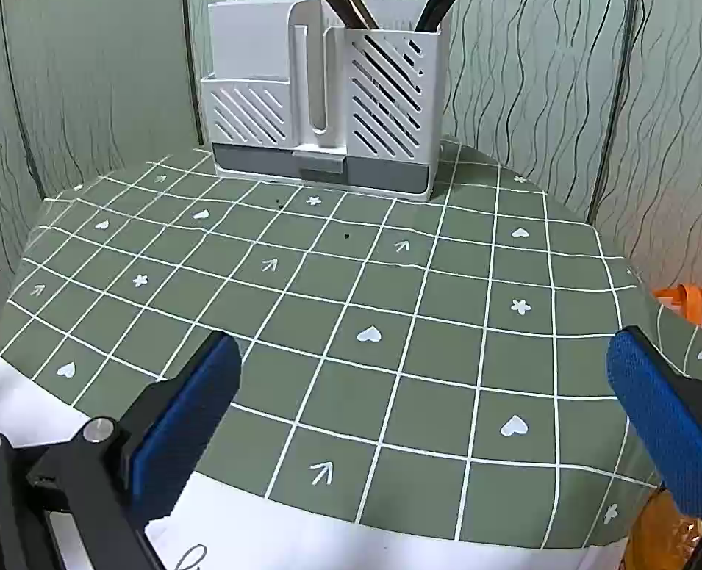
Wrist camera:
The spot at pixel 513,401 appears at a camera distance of 25 cm.
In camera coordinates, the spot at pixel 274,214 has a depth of 41 cm.
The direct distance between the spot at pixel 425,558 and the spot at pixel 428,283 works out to 20 cm.
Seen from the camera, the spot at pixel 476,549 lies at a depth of 19 cm.
